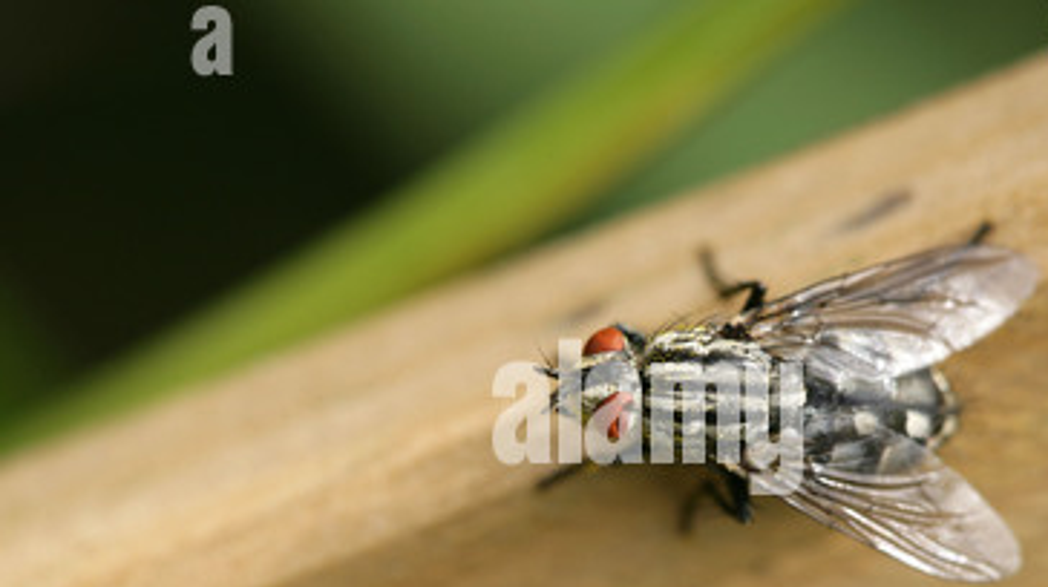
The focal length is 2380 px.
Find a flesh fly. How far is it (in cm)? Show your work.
Pixel: (836, 398)
Endpoints: (542, 369), (957, 415)
Size in pixels = sqrt((957 - 542)^2 + (415 - 369)^2) = 418 px
Physical size ≈ 1.2 cm
Distance = focal length * physical size / size in pixels = 2380 * 1.2 / 418 = 6.8 cm
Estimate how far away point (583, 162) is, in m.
0.072
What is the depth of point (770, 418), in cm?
6.9
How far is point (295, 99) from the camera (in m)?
0.088
